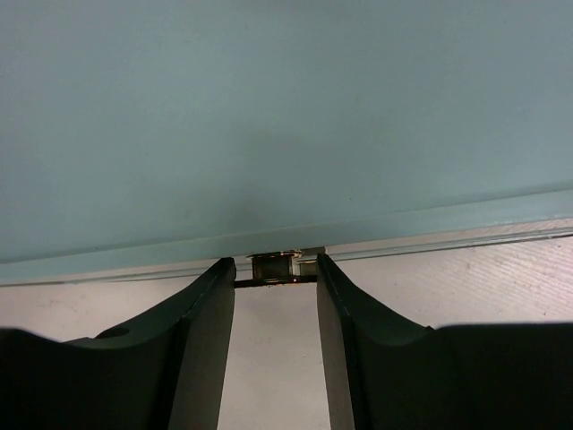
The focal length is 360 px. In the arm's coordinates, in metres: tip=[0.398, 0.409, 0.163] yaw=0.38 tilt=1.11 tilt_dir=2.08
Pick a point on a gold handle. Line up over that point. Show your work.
Gold handle: at (273, 266)
Spot straight below the gripper: (275, 263)
Error right in the picture ≈ -0.001 m
Error up in the picture ≈ -0.002 m
Picture right, in the arm's axes = (cos(yaw), sin(yaw)) = (cos(0.38), sin(0.38)) = (0.929, 0.371)
Picture up, in the arm's axes = (-sin(yaw), cos(yaw)) = (-0.371, 0.929)
Move = error right · picture right + error up · picture up = -0.001 · (0.929, 0.371) + (-0.002) · (-0.371, 0.929) = (0.000, -0.002) m
New position = tip + move = (0.398, 0.409) + (0.000, -0.002) = (0.398, 0.407) m
Distance to move = √(0.000² + (-0.002)²) = 0.002 m
Lined up to begin with (within 0.02 m)? 0.002 < 0.02, so yes
